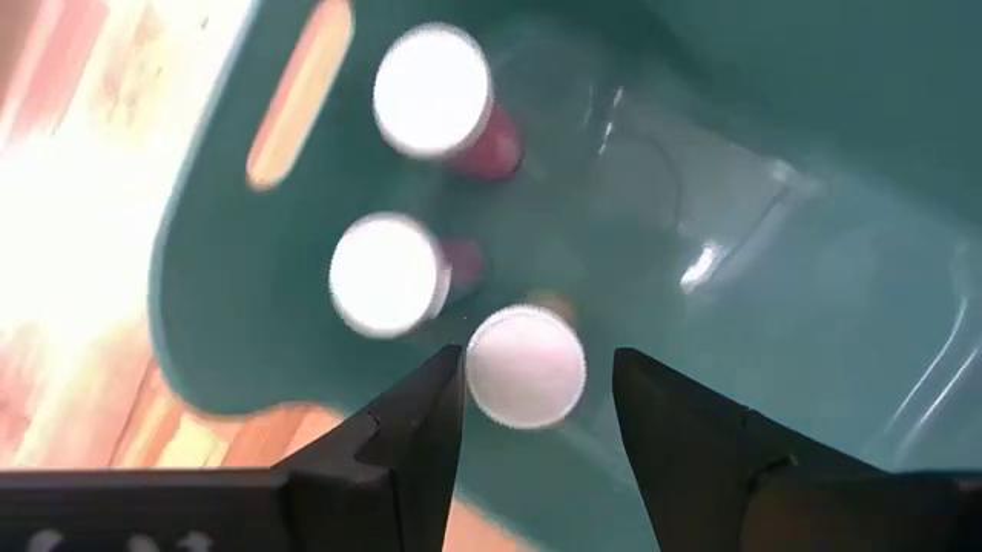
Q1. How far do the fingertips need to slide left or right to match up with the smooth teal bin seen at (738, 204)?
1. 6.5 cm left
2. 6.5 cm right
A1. 2

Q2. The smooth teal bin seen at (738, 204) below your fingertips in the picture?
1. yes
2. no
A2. 2

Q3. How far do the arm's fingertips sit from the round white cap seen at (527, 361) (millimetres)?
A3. 8 mm

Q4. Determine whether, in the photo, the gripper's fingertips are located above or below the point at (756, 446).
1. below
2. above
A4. 2

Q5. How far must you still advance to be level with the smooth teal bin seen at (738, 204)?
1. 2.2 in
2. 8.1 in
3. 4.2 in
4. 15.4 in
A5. 1

